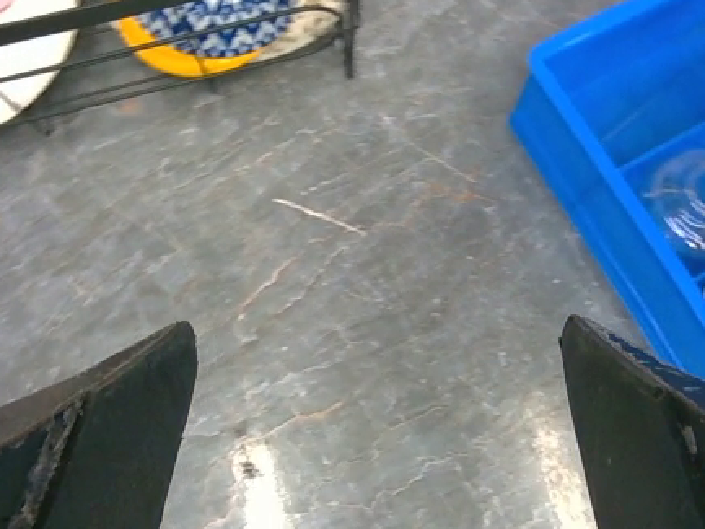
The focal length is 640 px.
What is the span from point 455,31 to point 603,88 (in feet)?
0.40

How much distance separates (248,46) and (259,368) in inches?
8.44

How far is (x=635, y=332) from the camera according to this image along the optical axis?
0.43 meters

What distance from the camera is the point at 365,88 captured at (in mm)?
481

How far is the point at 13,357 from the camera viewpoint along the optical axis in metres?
0.44

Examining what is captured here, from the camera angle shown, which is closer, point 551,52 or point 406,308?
point 551,52

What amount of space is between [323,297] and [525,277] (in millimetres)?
141

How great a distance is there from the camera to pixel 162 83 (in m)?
0.48

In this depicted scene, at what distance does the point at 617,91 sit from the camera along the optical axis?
1.551ft

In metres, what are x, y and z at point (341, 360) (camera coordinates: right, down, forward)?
(-0.007, 0.064, 0.431)

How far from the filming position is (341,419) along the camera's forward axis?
422 mm

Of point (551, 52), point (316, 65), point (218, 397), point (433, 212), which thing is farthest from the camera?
point (316, 65)

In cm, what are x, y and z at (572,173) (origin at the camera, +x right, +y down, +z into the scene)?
(14.6, -6.0, 41.5)

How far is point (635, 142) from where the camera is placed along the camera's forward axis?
0.46 metres

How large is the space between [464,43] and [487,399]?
270mm

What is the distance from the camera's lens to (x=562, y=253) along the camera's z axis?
44.6cm

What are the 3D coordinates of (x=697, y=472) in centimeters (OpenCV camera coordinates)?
(4.7, 2.8, 8.4)

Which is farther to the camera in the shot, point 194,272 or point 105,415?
point 194,272

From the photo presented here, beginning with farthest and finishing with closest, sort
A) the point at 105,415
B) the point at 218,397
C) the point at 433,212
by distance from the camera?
the point at 433,212, the point at 218,397, the point at 105,415

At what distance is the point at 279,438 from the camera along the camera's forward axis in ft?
1.38

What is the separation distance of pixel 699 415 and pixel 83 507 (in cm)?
9.1

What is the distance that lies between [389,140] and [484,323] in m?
0.15

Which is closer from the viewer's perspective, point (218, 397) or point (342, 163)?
point (218, 397)
